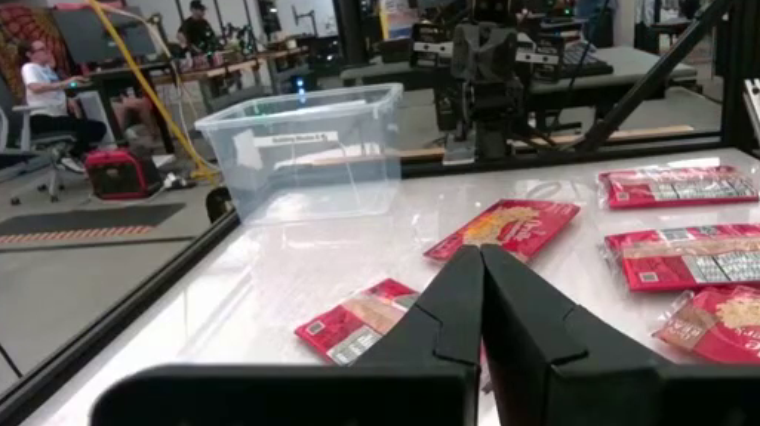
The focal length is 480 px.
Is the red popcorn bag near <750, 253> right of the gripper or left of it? right
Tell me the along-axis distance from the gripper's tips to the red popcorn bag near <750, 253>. 0.262 m
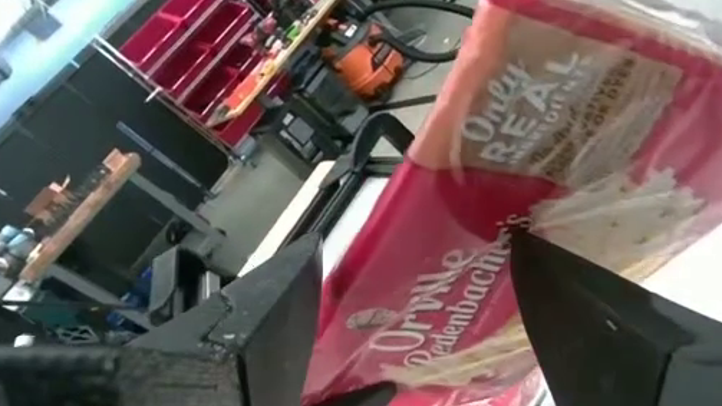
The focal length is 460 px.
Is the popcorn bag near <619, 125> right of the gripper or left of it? right
